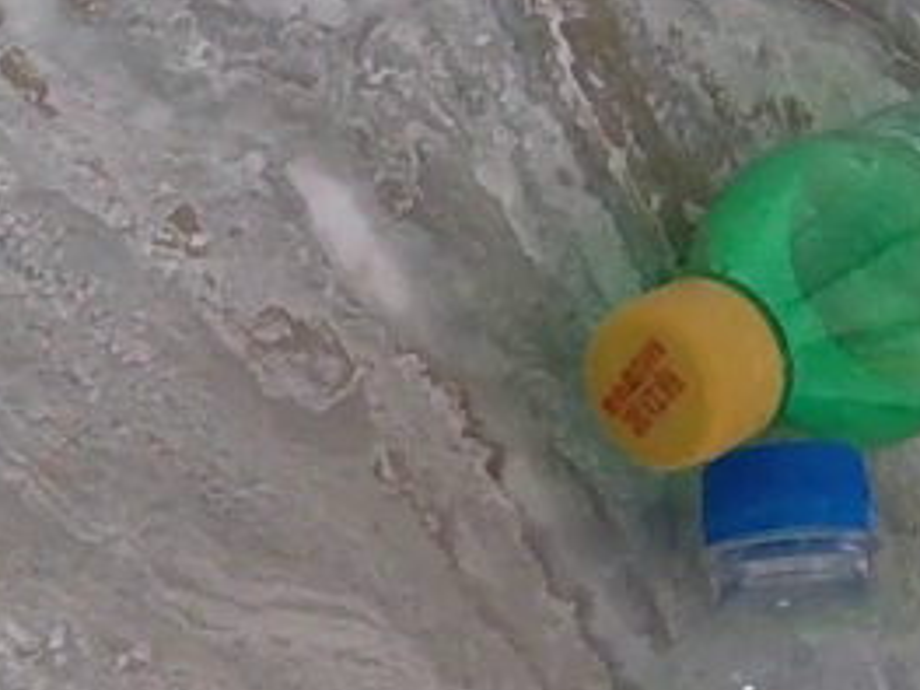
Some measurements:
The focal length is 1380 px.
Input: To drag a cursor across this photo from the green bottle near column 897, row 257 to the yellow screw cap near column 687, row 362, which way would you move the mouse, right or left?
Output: Left
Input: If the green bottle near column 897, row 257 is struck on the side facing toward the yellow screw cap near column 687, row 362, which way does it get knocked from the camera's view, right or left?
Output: Right
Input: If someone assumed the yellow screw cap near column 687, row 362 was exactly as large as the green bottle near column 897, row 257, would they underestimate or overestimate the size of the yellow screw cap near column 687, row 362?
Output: Overestimate
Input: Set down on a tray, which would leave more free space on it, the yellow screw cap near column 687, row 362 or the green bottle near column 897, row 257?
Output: The yellow screw cap
